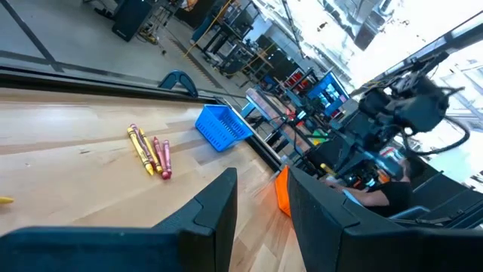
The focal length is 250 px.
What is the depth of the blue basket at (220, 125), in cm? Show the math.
Real size ≈ 10.7 cm
Edge pixels: (203, 109), (236, 142)
Size in pixels = √((236 − 203)² + (142 − 109)²) = 47 px
Depth = focal length × real size ÷ size in pixels = 250 × 10.7 ÷ 47 = 56.9 cm
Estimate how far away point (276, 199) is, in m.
0.613
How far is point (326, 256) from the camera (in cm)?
6.9
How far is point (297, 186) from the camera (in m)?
0.088
